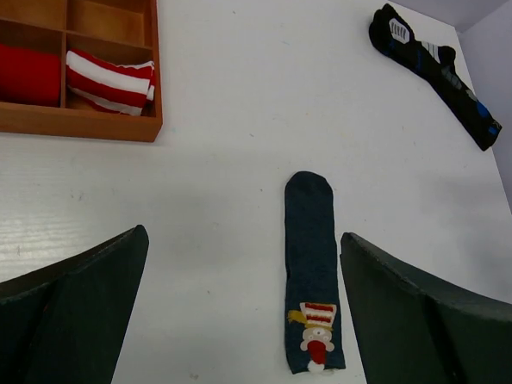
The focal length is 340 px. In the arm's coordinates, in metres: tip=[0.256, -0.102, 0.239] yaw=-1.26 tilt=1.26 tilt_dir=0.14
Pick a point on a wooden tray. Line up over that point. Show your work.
Wooden tray: at (111, 23)
Spot straight below the gripper: (144, 279)
Error right in the image ≈ -0.074 m
Error up in the image ≈ 0.283 m
Image right, in the arm's axes = (cos(yaw), sin(yaw)) = (cos(-1.26), sin(-1.26)) = (0.306, -0.952)
Image up, in the arm's axes = (-sin(yaw), cos(yaw)) = (0.952, 0.306)
Move = error right × image right + error up × image up = -0.074 × (0.306, -0.952) + 0.283 × (0.952, 0.306) = (0.247, 0.157) m
New position = tip + move = (0.256, -0.102) + (0.247, 0.157) = (0.503, 0.055) m
Distance to move = √(0.247² + 0.157²) = 0.293 m
Lined up to begin with (within 0.02 m)? 0.293 ≥ 0.02, so no
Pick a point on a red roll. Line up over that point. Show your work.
Red roll: at (19, 75)
Spot straight below the gripper: (144, 279)
Error right in the image ≈ -0.136 m
Error up in the image ≈ 0.162 m
Image right, in the arm's axes = (cos(yaw), sin(yaw)) = (cos(-1.26), sin(-1.26)) = (0.306, -0.952)
Image up, in the arm's axes = (-sin(yaw), cos(yaw)) = (0.952, 0.306)
Move = error right × image right + error up × image up = -0.136 × (0.306, -0.952) + 0.162 × (0.952, 0.306) = (0.113, 0.179) m
New position = tip + move = (0.256, -0.102) + (0.113, 0.179) = (0.369, 0.077) m
Distance to move = √(0.113² + 0.179²) = 0.212 m
Lined up to begin with (within 0.02 m)? 0.212 ≥ 0.02, so no
